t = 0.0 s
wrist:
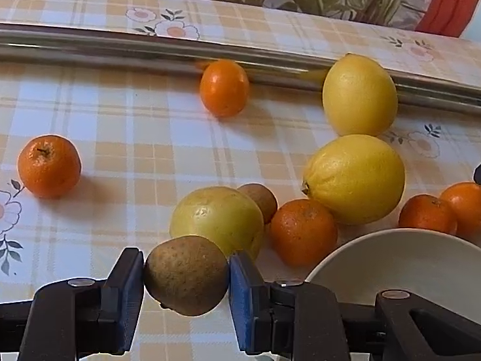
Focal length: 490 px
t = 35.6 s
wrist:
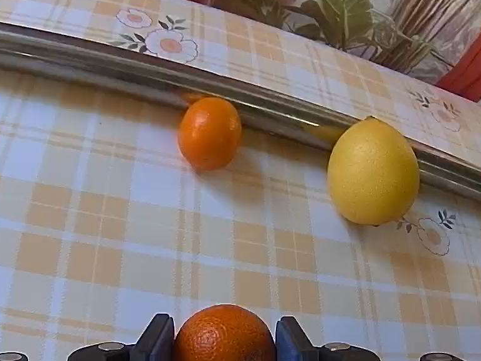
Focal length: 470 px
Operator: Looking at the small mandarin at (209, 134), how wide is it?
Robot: 3.5 cm.
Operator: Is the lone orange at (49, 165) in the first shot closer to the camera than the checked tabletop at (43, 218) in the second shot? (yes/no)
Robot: No.
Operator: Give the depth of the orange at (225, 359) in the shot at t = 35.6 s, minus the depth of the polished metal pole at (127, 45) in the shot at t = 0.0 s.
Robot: -21.9 cm.
